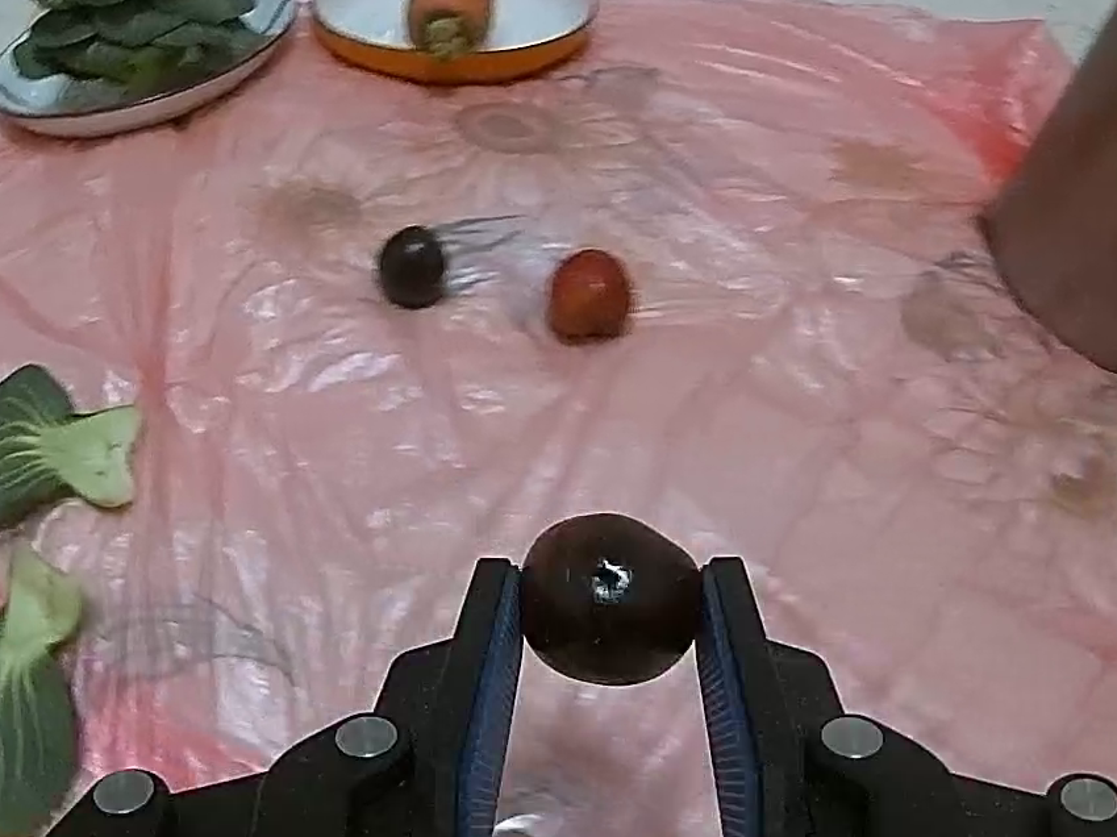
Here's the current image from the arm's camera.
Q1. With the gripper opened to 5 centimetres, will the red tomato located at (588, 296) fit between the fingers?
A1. yes

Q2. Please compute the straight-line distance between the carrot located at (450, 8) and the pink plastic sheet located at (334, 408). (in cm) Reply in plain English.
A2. The real-world distance between the carrot located at (450, 8) and the pink plastic sheet located at (334, 408) is approximately 23.6 centimetres.

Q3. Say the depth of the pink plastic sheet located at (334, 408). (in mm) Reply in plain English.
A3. Along the camera's viewing axis, the pink plastic sheet located at (334, 408) is 257 millimetres out.

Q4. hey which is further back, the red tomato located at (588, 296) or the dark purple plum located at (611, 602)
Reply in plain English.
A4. Between the red tomato located at (588, 296) and the dark purple plum located at (611, 602), the object deeper in the scene is the red tomato.

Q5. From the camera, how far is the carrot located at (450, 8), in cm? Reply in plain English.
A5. From the viewpoint of this photo, the carrot located at (450, 8) is 38.1 centimetres away.

